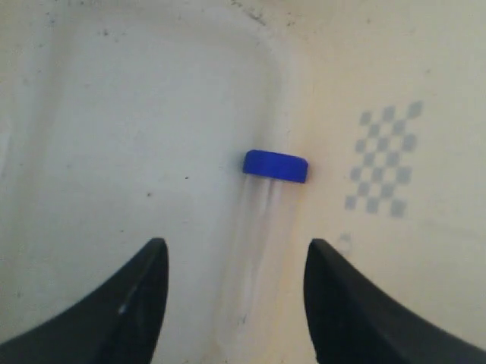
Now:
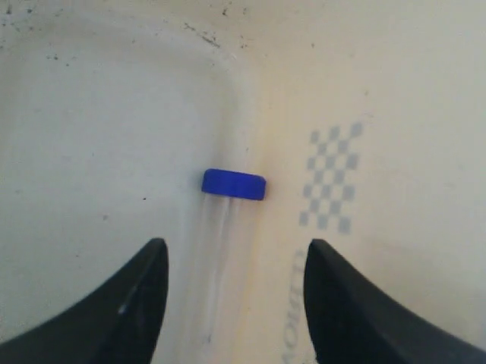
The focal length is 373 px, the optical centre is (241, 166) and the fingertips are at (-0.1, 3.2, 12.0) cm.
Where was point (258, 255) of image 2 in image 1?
[300, 238]
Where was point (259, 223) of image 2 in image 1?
[301, 206]
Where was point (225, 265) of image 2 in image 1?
[264, 247]
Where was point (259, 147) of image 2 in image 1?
[302, 128]
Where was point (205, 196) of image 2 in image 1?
[246, 178]
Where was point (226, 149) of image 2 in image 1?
[267, 130]
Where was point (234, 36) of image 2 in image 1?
[281, 12]
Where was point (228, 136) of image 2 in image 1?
[270, 117]
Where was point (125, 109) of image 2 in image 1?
[170, 87]
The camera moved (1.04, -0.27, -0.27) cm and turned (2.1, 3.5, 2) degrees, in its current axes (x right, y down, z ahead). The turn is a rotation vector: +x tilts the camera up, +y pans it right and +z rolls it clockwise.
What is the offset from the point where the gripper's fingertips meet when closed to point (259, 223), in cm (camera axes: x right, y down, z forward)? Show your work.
In image 1: (301, 206)
Lens distortion: small
Corrected for the turn = (301, 206) rotated by (-2.1, -3.5, -2) degrees = (280, 218)
Parallax in x = 280 − 259 = 21 px
Pixels from centre = 280 − 241 = 39 px
Depth = (focal length × move right − pixels from centre × move ahead) / parallax = (373 × 1.04 − 39 × (-0.27)) / 21 = (387.92 − (-10.53)) / 21 = 398.45 / 21 = 19.0 cm
Right of the camera = (x − centre x) × depth / focal length = (259 − 241) × 19.0 / 373 = 0.9 cm
Down from the camera = (y − centre y) × depth / focal length = (223 − 166) × 19.0 / 373 = 2.9 cm
Offset = (right, down, depth) − fingertips = (0.9, 2.9, 19.0) − (-0.1, 3.2, 12.0) = (1.0, -0.3, 7.0) cm
Between the fingers? no
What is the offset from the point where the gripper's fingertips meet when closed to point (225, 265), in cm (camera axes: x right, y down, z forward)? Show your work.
In image 1: (264, 247)
Lens distortion: small
Corrected for the turn = (264, 247) rotated by (-2.1, -3.5, -2) degrees = (244, 261)
Parallax in x = 244 − 225 = 19 px
Pixels from centre = 244 − 241 = 3 px
Depth = (focal length × move right − pixels from centre × move ahead) / parallax = (373 × 1.04 − 3 × (-0.27)) / 19 = (387.92 − (-0.81)) / 19 = 388.73 / 19 = 20.5 cm
Right of the camera = (x − centre x) × depth / focal length = (225 − 241) × 20.5 / 373 = -0.9 cm
Down from the camera = (y − centre y) × depth / focal length = (265 − 166) × 20.5 / 373 = 5.4 cm
Offset = (right, down, depth) − fingertips = (-0.9, 5.4, 20.5) − (-0.1, 3.2, 12.0) = (-0.8, 2.2, 8.5) cm
Between the fingers? no
